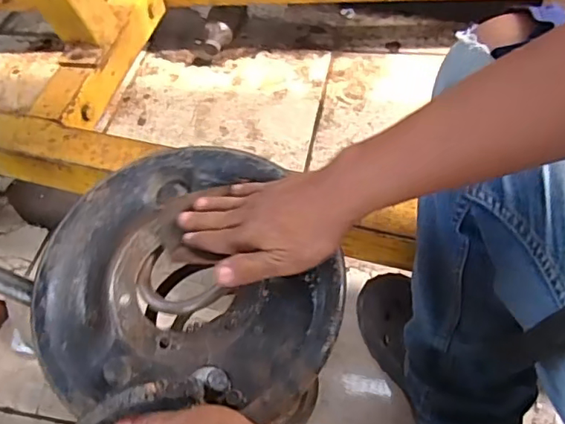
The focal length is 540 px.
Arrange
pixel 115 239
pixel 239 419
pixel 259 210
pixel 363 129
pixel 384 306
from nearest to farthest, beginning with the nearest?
pixel 239 419 < pixel 259 210 < pixel 115 239 < pixel 384 306 < pixel 363 129

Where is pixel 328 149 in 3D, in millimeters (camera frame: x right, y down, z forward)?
(82, -112, 978)

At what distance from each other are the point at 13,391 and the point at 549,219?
702 millimetres

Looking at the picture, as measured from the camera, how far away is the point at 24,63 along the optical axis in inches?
47.25

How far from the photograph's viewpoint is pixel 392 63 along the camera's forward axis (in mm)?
1111

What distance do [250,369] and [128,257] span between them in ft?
0.50

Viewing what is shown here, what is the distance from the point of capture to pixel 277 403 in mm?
424

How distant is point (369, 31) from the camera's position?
3.852 ft

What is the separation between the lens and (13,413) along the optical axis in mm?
723

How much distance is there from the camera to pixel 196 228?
1.631ft

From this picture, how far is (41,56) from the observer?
1.21 metres

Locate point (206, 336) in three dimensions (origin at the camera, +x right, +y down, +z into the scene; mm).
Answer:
(-64, 105, 459)

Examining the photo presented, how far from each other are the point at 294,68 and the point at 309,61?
1.54 inches

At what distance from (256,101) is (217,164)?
22.10 inches

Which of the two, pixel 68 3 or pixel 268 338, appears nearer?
pixel 268 338

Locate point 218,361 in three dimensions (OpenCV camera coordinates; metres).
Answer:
(-0.053, 0.124, 0.449)

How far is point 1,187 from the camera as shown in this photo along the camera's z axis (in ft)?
3.20

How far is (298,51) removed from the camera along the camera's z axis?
1.16 metres

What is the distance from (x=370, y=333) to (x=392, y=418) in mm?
106

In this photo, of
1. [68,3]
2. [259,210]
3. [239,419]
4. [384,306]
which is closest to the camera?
[239,419]

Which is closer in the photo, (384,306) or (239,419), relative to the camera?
(239,419)

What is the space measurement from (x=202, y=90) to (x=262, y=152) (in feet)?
0.72

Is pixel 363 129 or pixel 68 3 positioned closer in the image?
pixel 68 3
